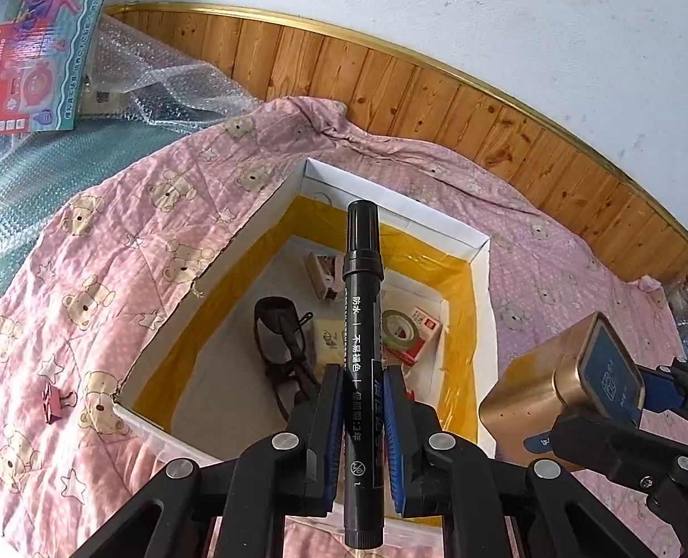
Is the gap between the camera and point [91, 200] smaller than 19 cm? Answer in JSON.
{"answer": false}

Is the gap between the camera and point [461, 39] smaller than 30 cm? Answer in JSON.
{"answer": false}

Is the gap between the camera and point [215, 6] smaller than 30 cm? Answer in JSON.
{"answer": false}

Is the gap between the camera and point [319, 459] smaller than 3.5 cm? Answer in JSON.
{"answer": false}

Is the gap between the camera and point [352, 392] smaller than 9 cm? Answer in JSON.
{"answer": false}

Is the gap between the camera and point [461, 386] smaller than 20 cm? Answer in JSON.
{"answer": false}

